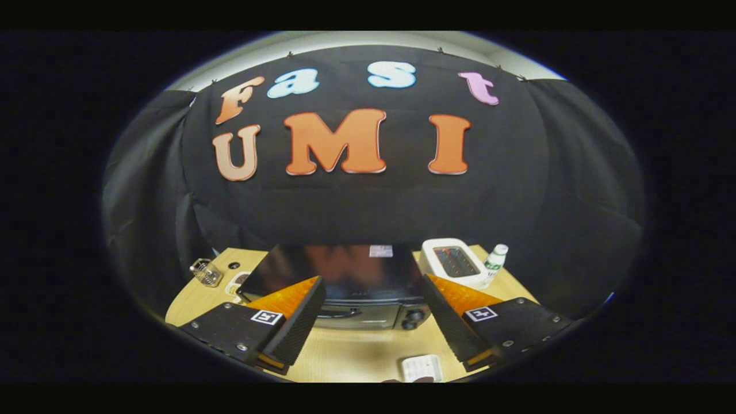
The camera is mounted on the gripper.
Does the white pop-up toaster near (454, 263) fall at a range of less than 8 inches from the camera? no
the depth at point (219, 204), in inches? 29.7
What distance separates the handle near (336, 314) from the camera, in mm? 269
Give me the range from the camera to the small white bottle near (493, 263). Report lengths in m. 0.404
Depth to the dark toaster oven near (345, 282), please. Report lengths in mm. 321
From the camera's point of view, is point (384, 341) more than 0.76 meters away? no
